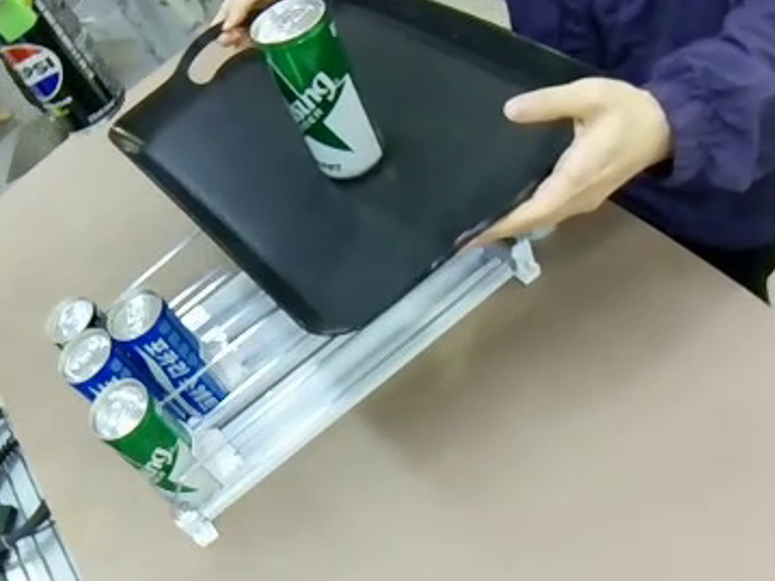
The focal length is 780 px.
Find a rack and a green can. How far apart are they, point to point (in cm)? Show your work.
Rack: at (290, 381), depth ≈ 70.0 cm
Green can: at (296, 33), depth ≈ 48.6 cm
Offset in the image plane ≈ 23.0 cm
Depth offset = 70.0 - 48.6 = 21.4 cm
Straight-line distance = sqrt(offset in the image plane^2 + depth offset^2) = sqrt(23.0^2 + 21.4^2) = 31.4 cm
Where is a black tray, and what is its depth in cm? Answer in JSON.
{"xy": [333, 249], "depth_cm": 57.5}
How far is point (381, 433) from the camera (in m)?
0.642
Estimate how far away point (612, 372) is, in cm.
58.9
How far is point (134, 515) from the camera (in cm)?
70.0
